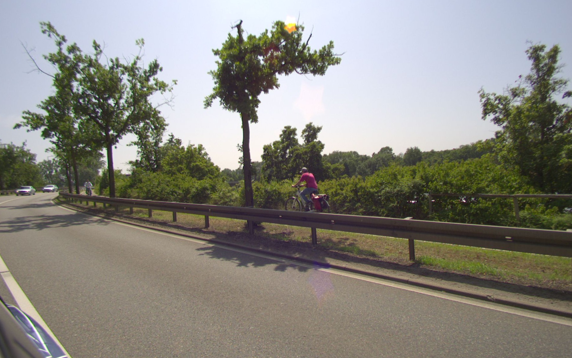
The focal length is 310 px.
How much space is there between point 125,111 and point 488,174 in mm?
17356

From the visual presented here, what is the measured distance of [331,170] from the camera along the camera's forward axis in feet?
61.0

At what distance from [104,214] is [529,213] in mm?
15123

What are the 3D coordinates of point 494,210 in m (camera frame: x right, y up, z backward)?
(5.00, -0.74, -7.52)

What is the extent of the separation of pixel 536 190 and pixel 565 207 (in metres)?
0.86

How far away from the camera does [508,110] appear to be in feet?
30.4

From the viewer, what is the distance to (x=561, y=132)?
370 inches

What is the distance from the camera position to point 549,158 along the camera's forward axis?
8.49m

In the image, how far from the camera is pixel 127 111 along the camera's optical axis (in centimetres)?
1706

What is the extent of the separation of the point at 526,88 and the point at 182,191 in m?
15.7

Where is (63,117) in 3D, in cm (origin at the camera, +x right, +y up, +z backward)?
(-1781, 478, -2418)

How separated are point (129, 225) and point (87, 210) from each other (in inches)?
278

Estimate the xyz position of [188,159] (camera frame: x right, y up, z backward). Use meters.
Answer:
(-7.67, 1.47, -23.86)

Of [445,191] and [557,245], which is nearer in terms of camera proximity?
[557,245]

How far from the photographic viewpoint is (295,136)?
21.4m

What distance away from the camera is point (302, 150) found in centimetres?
1887

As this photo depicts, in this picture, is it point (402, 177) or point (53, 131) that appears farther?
point (53, 131)

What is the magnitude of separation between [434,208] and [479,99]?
135 inches

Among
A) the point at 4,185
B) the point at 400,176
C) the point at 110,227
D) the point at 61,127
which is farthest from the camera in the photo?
the point at 4,185

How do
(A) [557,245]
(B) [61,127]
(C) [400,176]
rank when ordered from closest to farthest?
(A) [557,245] < (C) [400,176] < (B) [61,127]

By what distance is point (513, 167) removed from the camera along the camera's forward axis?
9.42 meters

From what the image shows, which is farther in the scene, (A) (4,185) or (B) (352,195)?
(A) (4,185)

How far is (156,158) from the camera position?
1124 inches
